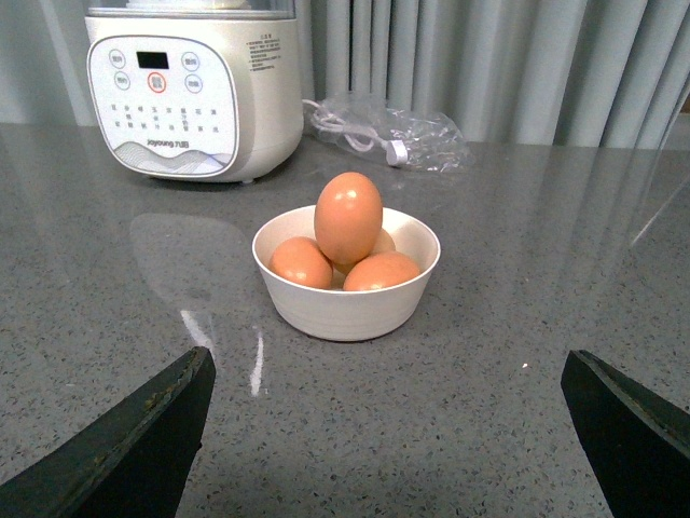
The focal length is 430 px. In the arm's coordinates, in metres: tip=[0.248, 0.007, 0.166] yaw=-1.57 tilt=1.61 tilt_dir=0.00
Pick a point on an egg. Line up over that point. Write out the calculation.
Egg: pixel (347, 219)
Spot straight below the gripper: below the picture
Error right in the picture ≈ -0.008 m
Error up in the picture ≈ 0.158 m
Picture right, in the arm's axes = (cos(yaw), sin(yaw)) = (cos(-1.57), sin(-1.57)) = (0.001, -1.000)
Picture up, in the arm's axes = (-sin(yaw), cos(yaw)) = (1.000, 0.001)
Move = error right * picture right + error up * picture up = -0.008 * (0.001, -1.000) + 0.158 * (1.000, 0.001) = (0.158, 0.008) m
Target = tip + move = (0.248, 0.007) + (0.158, 0.008) = (0.406, 0.015) m
Length of the move = sqrt(0.158^2 + 0.008^2) = 0.158 m
Lined up before moving (within 0.02 m)? 0.158 >= 0.02, so no
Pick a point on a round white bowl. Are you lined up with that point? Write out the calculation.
Round white bowl: pixel (345, 313)
Spot straight below the gripper: below the picture
Error right in the picture ≈ -0.010 m
Error up in the picture ≈ 0.120 m
Picture right, in the arm's axes = (cos(yaw), sin(yaw)) = (cos(-1.57), sin(-1.57)) = (0.001, -1.000)
Picture up, in the arm's axes = (-sin(yaw), cos(yaw)) = (1.000, 0.001)
Move = error right * picture right + error up * picture up = -0.010 * (0.001, -1.000) + 0.120 * (1.000, 0.001) = (0.120, 0.010) m
Target = tip + move = (0.248, 0.007) + (0.120, 0.010) = (0.368, 0.017) m
Length of the move = sqrt(0.120^2 + 0.010^2) = 0.120 m
Lined up (within 0.02 m)? 0.120 >= 0.02, so no
